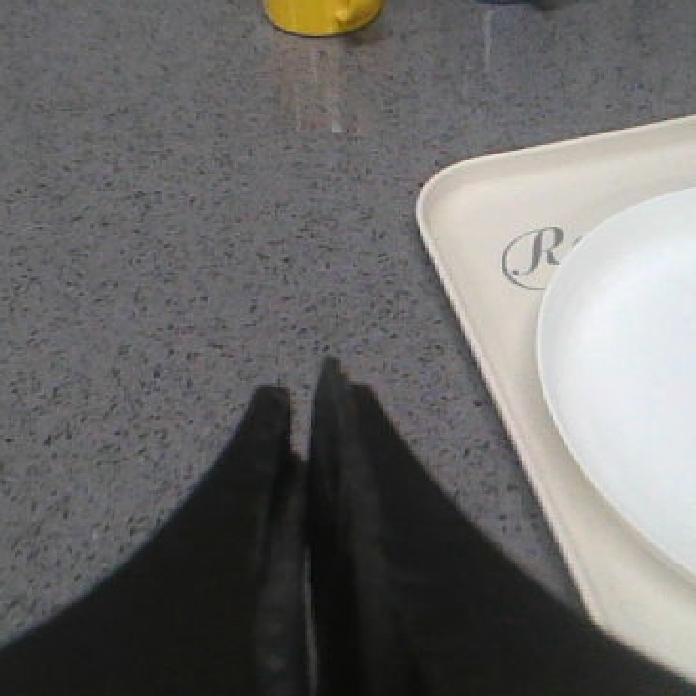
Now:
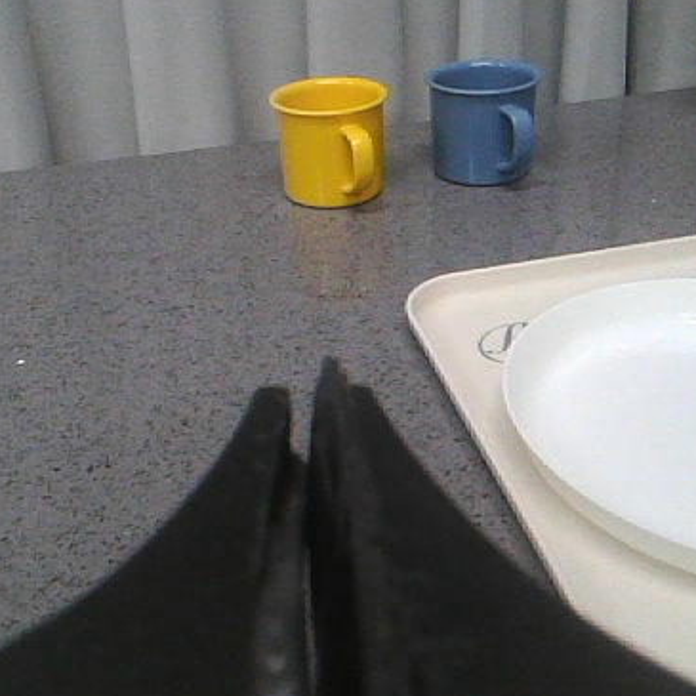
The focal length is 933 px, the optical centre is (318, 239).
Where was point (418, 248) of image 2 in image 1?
[427, 103]
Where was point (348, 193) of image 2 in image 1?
[342, 21]
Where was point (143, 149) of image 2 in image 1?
out of view
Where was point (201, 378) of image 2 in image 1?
[173, 306]
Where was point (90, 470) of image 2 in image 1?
[48, 441]
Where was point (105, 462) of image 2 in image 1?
[66, 430]
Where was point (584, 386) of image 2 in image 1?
[627, 329]
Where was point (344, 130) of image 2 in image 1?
out of view
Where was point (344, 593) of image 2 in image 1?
on the gripper
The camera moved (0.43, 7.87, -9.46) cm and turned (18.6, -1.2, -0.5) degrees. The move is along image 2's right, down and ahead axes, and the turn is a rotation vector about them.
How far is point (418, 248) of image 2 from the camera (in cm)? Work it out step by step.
Match in image 1: (427, 103)
Lens distortion: small
Without the rotation = (427, 103) rotated by (-18.6, 1.2, 0.5) degrees = (448, 410)
Shift in y = 410 - 248 = 162 px
Pixels from centre = 410 - 239 = 171 px
Depth = (focal length * move down - pixels from centre * move ahead) / shift = (933 * 7.87 - 171 * (-9.46)) / 162 = (7342.71 - (-1617.66)) / 162 = 8960.37 / 162 = 55.3 cm
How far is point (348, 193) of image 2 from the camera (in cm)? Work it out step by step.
Match in image 1: (342, 21)
Lens distortion: small
Without the rotation = (342, 21) rotated by (-18.6, 1.2, 0.5) degrees = (362, 328)
Shift in y = 328 - 193 = 135 px
Pixels from centre = 328 - 239 = 89 px
Depth = (focal length * move down - pixels from centre * move ahead) / shift = (933 * 7.87 - 89 * (-9.46)) / 135 = (7342.71 - (-841.94)) / 135 = 8184.65 / 135 = 60.6 cm
